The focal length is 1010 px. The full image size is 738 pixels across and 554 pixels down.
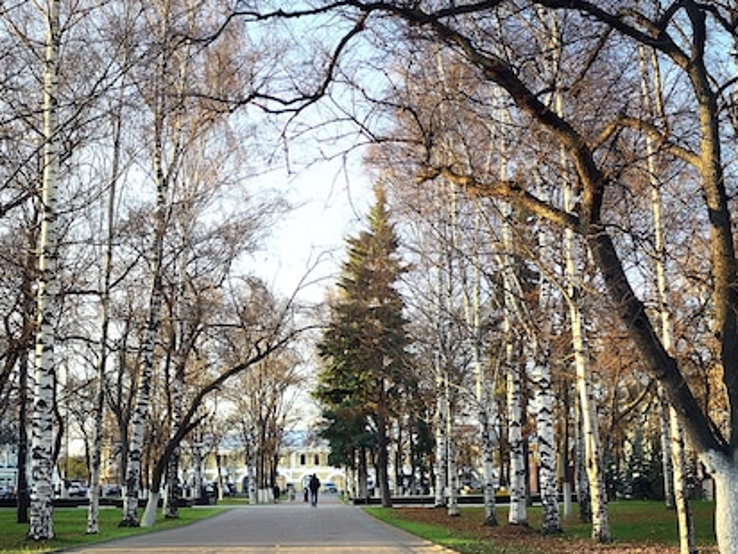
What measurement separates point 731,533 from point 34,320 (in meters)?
21.7

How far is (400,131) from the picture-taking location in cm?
1426

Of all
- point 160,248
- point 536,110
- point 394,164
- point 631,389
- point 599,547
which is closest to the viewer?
point 536,110

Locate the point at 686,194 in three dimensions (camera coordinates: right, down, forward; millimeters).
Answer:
(5471, -1417, 17337)

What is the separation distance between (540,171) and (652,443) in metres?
39.3

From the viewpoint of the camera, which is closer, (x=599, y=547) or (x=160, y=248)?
(x=599, y=547)

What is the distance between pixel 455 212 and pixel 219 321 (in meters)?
10.5

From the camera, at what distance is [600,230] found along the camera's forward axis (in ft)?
33.9

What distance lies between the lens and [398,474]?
67.4 meters

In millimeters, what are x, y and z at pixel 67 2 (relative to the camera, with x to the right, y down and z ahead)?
(-7535, -6841, 25639)

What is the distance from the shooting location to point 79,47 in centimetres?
2511

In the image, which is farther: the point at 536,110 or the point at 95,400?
the point at 95,400

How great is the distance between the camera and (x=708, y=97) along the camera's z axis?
33.9ft

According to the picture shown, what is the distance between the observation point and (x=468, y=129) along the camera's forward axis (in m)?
22.0

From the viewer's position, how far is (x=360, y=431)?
56344mm

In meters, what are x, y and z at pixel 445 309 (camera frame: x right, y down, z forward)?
(2.26, 0.96, 29.99)

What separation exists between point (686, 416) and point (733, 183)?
1142 centimetres

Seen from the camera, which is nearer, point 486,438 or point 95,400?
point 486,438

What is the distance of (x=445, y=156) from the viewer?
20.7 meters

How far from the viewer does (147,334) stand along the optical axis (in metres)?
30.8

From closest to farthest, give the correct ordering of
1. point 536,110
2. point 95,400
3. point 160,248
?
1. point 536,110
2. point 160,248
3. point 95,400

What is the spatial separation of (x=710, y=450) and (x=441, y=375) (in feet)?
79.5

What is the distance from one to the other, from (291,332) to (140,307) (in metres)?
8.74
